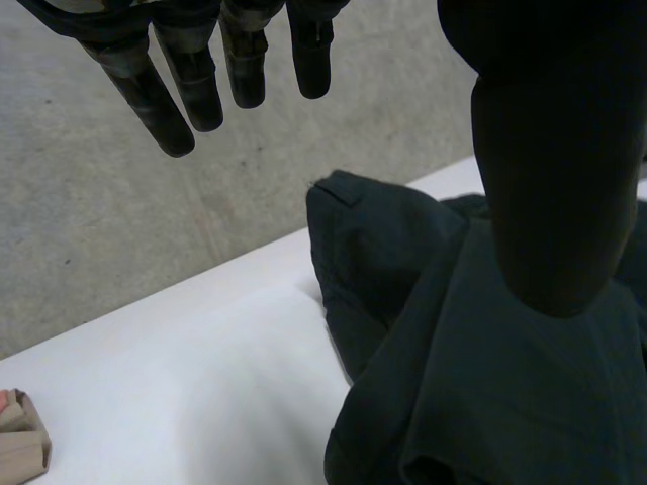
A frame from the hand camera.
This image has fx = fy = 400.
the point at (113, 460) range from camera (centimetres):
31.2
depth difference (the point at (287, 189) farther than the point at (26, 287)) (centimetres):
15.5
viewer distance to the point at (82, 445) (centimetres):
33.9
